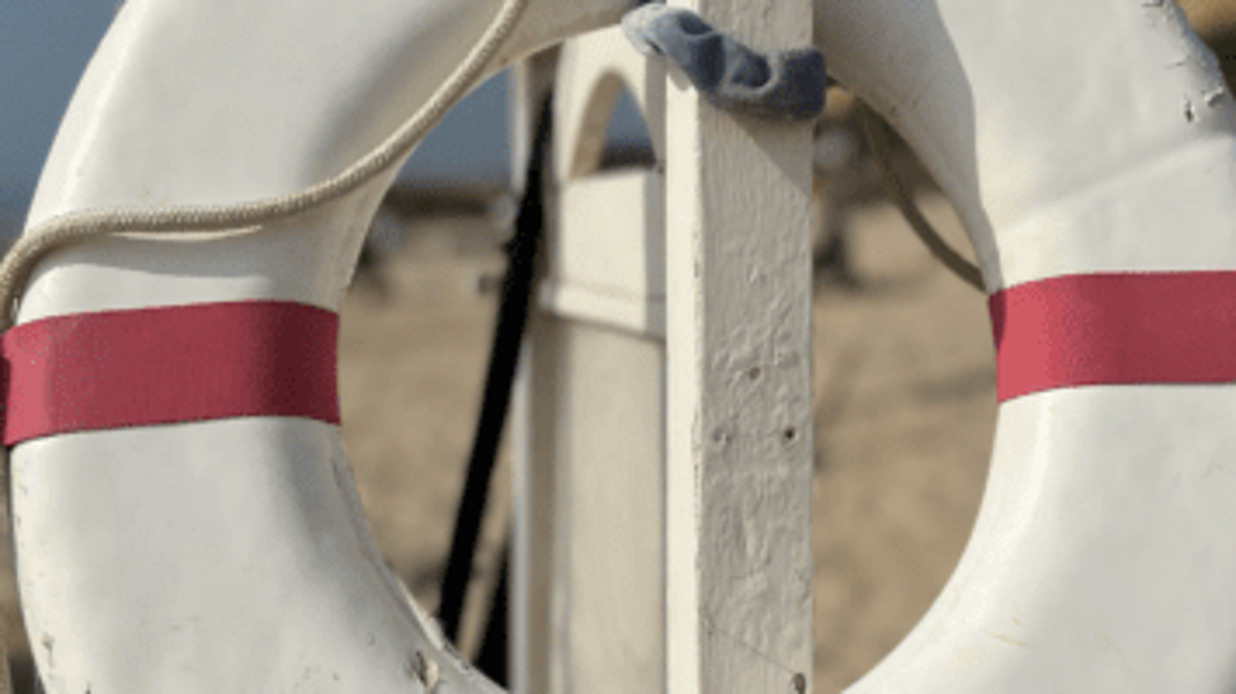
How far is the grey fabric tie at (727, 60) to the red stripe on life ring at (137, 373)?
The distance is about 33.1 centimetres.
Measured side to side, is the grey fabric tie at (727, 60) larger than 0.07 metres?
No.
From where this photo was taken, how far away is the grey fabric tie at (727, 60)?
I'd estimate 86.9 centimetres.
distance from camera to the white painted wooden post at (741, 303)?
About 88.7 centimetres from the camera.
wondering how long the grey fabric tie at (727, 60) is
Roughly 10.9 centimetres.
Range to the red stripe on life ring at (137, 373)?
The depth is 88.0 centimetres.
